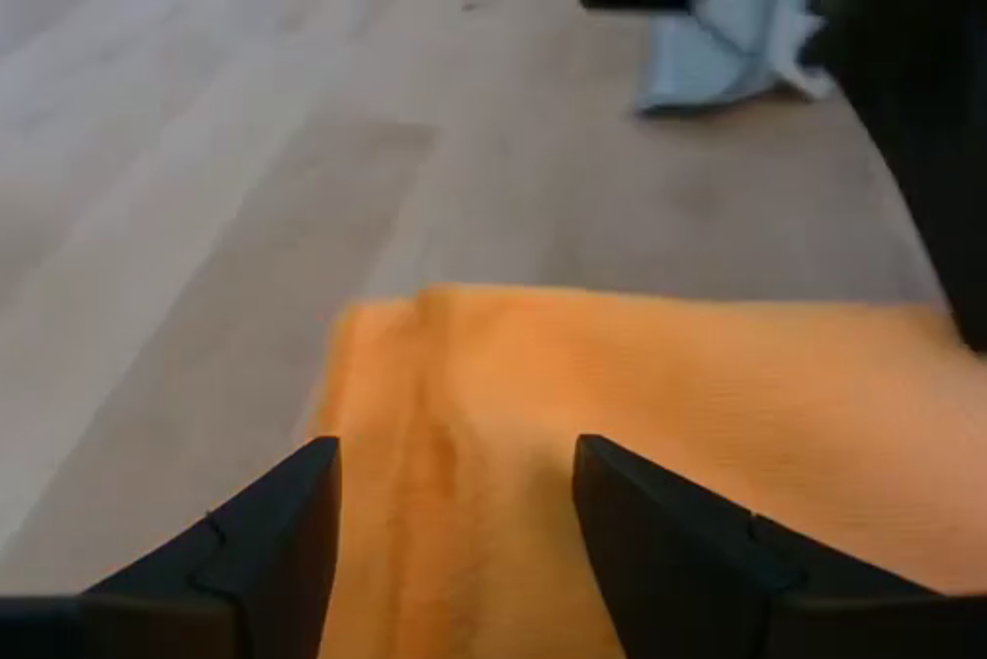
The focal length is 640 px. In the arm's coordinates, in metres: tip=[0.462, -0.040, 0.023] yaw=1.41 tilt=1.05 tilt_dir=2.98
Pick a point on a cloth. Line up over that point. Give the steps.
Cloth: pixel (825, 409)
Going straight down, the gripper lands at: (456, 512)
Gap right in the picture ≈ 0.078 m
Gap up in the picture ≈ 0.021 m
Picture right, in the arm's axes = (cos(yaw), sin(yaw)) = (cos(1.41), sin(1.41)) = (0.160, 0.987)
Picture up, in the arm's axes = (-sin(yaw), cos(yaw)) = (-0.987, 0.160)
Move = gap right · picture right + gap up · picture up = 0.078 · (0.160, 0.987) + 0.021 · (-0.987, 0.160) = (-0.008, 0.080) m
Goal = tip + move = (0.462, -0.040) + (-0.008, 0.080) = (0.454, 0.040) m
Distance to move = √((-0.008)² + 0.080²) = 0.080 m
Lined up already (within 0.02 m)? 0.080 ≥ 0.02, so no
